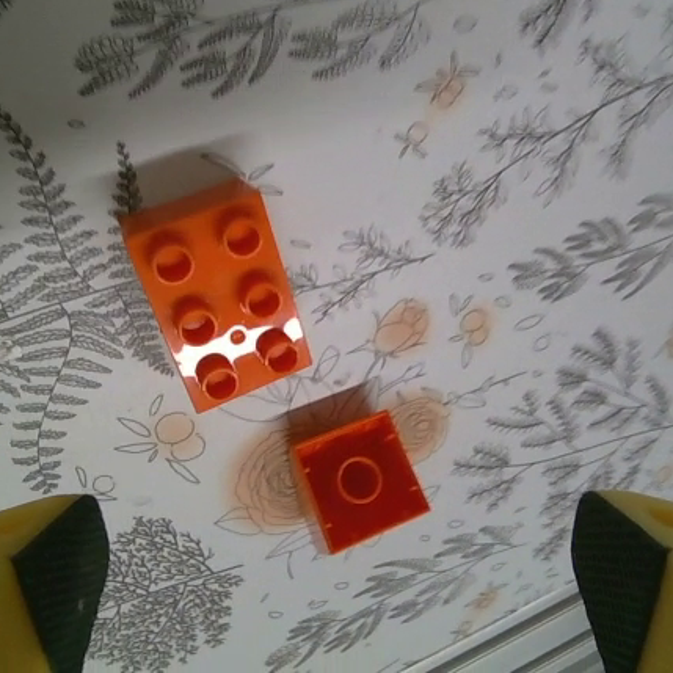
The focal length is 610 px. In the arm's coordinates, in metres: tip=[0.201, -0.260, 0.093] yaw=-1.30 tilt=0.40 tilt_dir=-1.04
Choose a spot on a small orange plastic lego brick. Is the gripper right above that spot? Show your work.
Small orange plastic lego brick: pixel (204, 256)
Where the gripper would land: (238, 361)
Error right in the picture ≈ -0.006 m
Error up in the picture ≈ 0.028 m
Picture right, in the arm's axes = (cos(yaw), sin(yaw)) = (cos(-1.30), sin(-1.30)) = (0.267, -0.964)
Picture up, in the arm's axes = (-sin(yaw), cos(yaw)) = (0.964, 0.267)
Move = error right × picture right + error up × picture up = -0.006 × (0.267, -0.964) + 0.028 × (0.964, 0.267) = (0.025, 0.013) m
Target = tip + move = (0.201, -0.260) + (0.025, 0.013) = (0.226, -0.247) m
Length of the move = √(0.025² + 0.013²) = 0.028 m
Lined up (within 0.02 m)? 0.028 ≥ 0.02, so no
